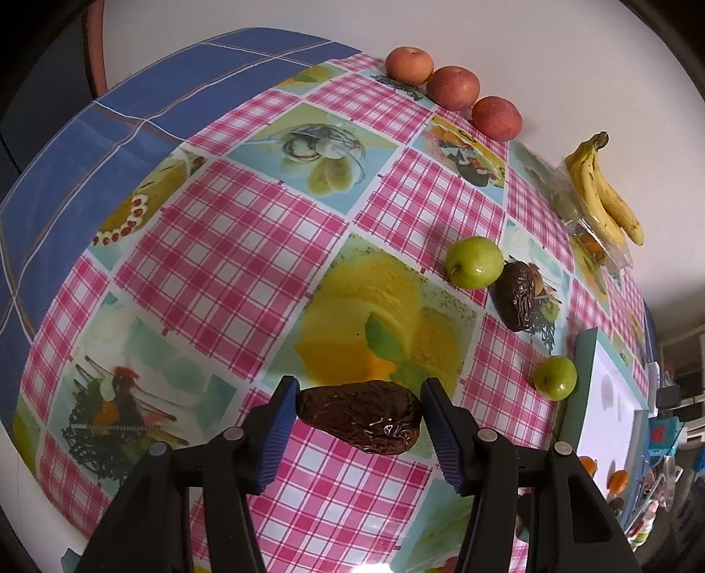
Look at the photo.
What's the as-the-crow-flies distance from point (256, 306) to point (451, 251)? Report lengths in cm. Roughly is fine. 13 cm
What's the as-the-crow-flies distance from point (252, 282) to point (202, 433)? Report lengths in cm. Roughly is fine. 9 cm
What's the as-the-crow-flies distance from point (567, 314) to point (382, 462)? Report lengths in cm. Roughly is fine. 25 cm
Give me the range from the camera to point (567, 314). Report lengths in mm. 237 mm
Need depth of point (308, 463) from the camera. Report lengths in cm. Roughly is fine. 13 cm
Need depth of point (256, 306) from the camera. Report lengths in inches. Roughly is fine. 6 in
